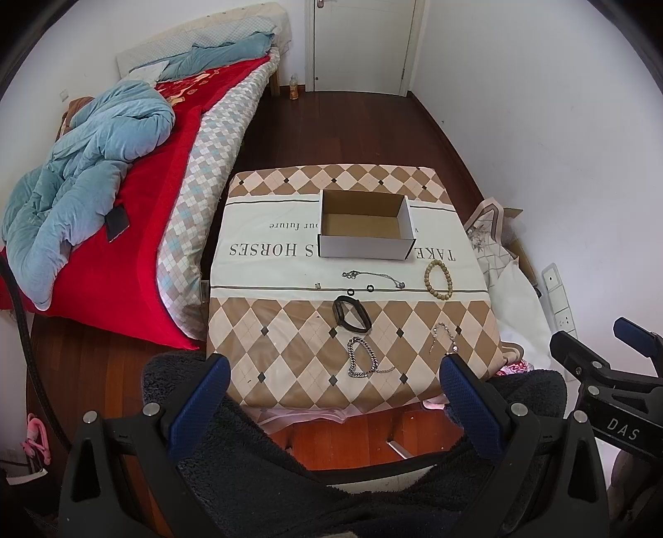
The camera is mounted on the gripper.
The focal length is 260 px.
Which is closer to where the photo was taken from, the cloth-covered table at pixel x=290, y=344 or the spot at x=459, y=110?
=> the cloth-covered table at pixel x=290, y=344
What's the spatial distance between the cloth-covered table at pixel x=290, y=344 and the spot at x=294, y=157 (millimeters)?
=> 1228 mm
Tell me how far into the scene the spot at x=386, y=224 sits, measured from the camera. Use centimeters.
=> 54.5 cm
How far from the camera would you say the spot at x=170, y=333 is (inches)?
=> 21.2 in
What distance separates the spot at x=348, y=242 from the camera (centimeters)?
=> 45.7 cm
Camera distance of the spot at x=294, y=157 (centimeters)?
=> 132.3 cm
